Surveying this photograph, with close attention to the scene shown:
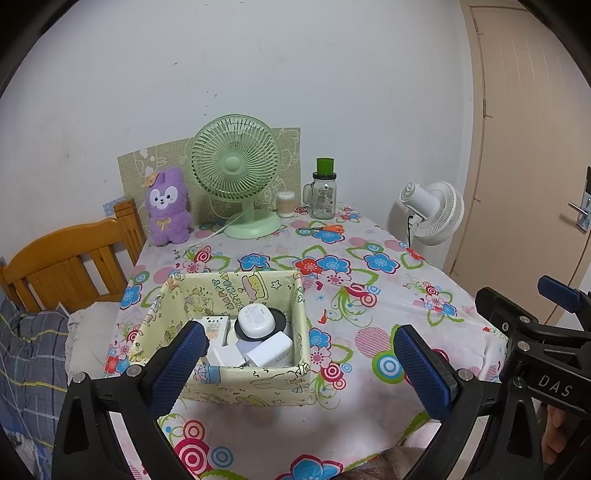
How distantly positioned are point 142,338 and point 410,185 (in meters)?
0.946

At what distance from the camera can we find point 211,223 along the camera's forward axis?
2.280 ft

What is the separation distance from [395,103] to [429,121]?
239 millimetres

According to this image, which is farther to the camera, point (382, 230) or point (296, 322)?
point (382, 230)

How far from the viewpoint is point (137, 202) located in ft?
1.897

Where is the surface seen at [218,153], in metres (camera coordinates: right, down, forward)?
(-0.173, -0.229, 0.440)

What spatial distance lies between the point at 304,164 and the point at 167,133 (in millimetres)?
466

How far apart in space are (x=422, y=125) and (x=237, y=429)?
118.2cm

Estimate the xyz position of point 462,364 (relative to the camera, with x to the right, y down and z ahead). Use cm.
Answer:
(25.5, 16.5, 25.5)

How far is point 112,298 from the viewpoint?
25.01 inches

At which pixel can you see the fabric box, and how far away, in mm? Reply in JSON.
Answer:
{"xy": [241, 380], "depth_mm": 184}

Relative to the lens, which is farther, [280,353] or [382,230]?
[382,230]

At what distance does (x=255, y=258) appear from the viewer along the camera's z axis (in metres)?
0.514

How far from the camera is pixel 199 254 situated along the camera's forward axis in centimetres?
53.5

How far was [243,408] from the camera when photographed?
23.2 cm

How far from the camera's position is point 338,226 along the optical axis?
0.657 meters

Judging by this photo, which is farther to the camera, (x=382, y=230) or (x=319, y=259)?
(x=382, y=230)

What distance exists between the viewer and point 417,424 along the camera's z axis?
0.643ft
